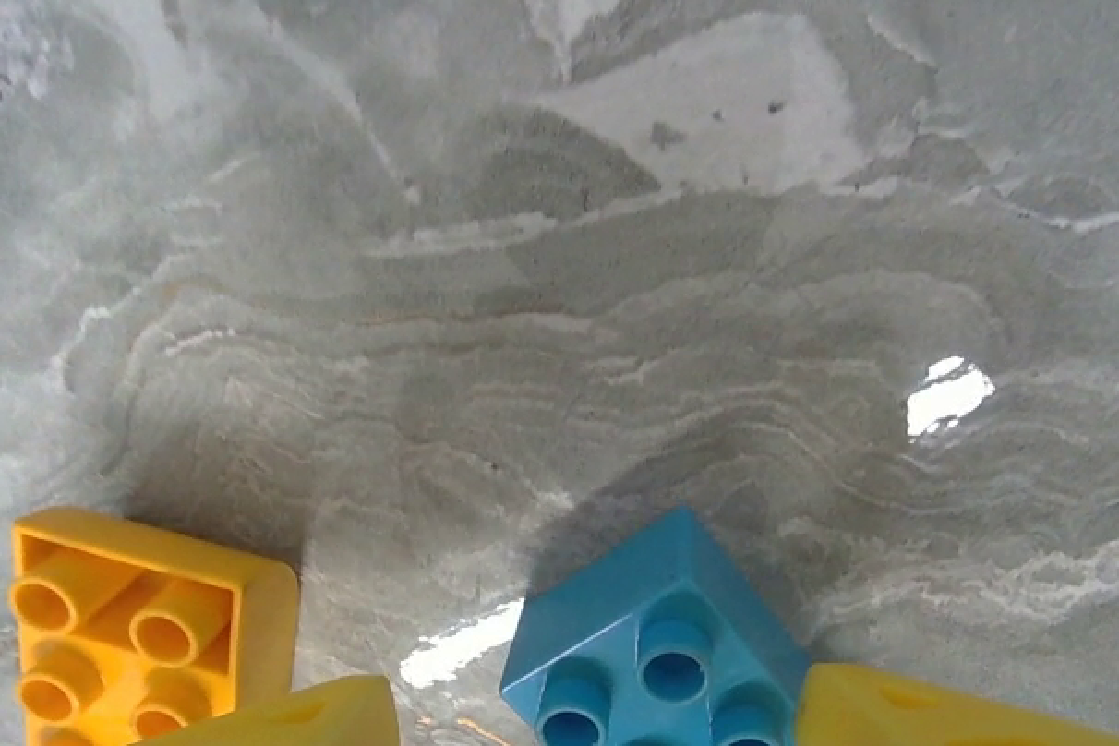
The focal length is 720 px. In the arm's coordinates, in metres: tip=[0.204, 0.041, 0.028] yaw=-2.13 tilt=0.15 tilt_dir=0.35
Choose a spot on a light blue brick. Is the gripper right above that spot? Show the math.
Light blue brick: pixel (674, 697)
Where the gripper would land: (601, 701)
Error right in the image ≈ 0.010 m
Error up in the image ≈ 0.003 m
Image right, in the arm's axes = (cos(yaw), sin(yaw)) = (cos(-2.13), sin(-2.13)) = (-0.531, -0.848)
Image up, in the arm's axes = (-sin(yaw), cos(yaw)) = (0.848, -0.531)
Move = error right × image right + error up × image up = 0.010 × (-0.531, -0.848) + 0.003 × (0.848, -0.531) = (-0.003, -0.010) m
Target = tip + move = (0.204, 0.041) + (-0.003, -0.010) = (0.201, 0.031) m
Length of the move = √((-0.003)² + (-0.010)²) = 0.010 m
Lined up (within 0.02 m)? 0.010 < 0.02, so yes
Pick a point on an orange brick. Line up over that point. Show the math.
Orange brick: pixel (130, 623)
Where the gripper would land: (601, 701)
Error right in the image ≈ -0.065 m
Error up in the image ≈ 0.008 m
Image right, in the arm's axes = (cos(yaw), sin(yaw)) = (cos(-2.13), sin(-2.13)) = (-0.531, -0.848)
Image up, in the arm's axes = (-sin(yaw), cos(yaw)) = (0.848, -0.531)
Move = error right × image right + error up × image up = -0.065 × (-0.531, -0.848) + 0.008 × (0.848, -0.531) = (0.041, 0.051) m
Target = tip + move = (0.204, 0.041) + (0.041, 0.051) = (0.245, 0.092) m
Length of the move = √(0.041² + 0.051²) = 0.065 m
Already lined up (within 0.02 m)? 0.065 ≥ 0.02, so no
